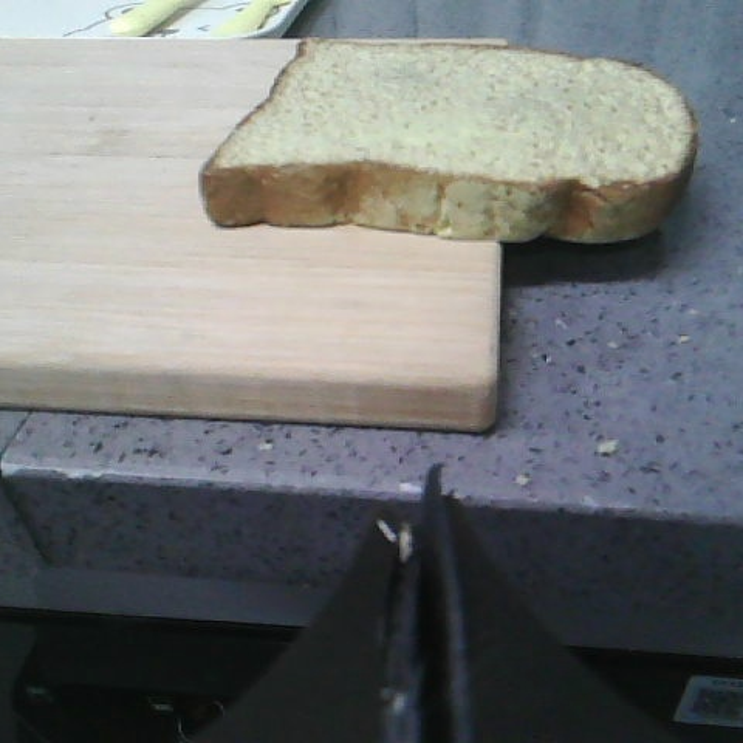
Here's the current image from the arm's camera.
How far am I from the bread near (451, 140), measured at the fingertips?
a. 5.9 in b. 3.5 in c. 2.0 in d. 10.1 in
a

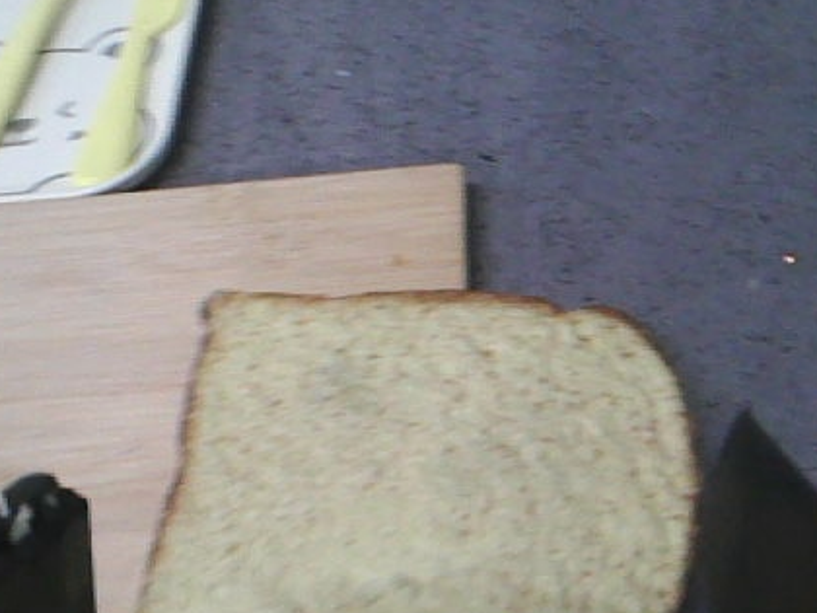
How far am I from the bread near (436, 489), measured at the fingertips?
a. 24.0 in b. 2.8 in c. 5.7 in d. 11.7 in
c

